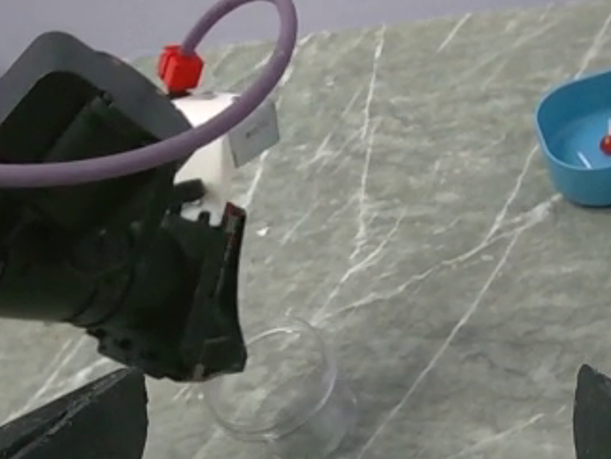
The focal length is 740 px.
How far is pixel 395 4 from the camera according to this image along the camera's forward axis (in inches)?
30.70

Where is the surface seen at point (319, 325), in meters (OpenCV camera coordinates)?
(0.011, 0.071, 0.545)

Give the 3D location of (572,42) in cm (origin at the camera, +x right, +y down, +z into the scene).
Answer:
(23.8, -16.7, 65.7)

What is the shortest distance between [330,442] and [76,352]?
10.40 inches

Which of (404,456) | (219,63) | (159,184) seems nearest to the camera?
(159,184)

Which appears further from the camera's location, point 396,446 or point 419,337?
point 419,337

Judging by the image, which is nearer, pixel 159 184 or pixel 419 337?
pixel 159 184

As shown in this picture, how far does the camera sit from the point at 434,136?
640 millimetres

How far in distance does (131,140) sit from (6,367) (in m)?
0.433

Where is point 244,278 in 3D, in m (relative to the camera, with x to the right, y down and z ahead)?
(-0.049, 0.040, 0.611)

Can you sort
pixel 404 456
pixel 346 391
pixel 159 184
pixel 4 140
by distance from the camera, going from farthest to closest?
pixel 346 391 → pixel 404 456 → pixel 159 184 → pixel 4 140

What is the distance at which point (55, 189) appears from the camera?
0.960 ft

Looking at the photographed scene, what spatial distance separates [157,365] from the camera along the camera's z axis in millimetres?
391

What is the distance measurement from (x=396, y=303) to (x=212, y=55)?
0.465 metres

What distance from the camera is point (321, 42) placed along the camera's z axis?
0.812 m

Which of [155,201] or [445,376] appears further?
[445,376]

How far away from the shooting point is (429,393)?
469 mm

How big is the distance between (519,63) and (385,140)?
5.52 inches

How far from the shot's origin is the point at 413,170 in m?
0.621

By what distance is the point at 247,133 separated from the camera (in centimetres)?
40.1

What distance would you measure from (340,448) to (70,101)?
0.930 ft

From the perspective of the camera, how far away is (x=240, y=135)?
15.58 inches

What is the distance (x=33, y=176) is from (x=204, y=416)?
0.304m
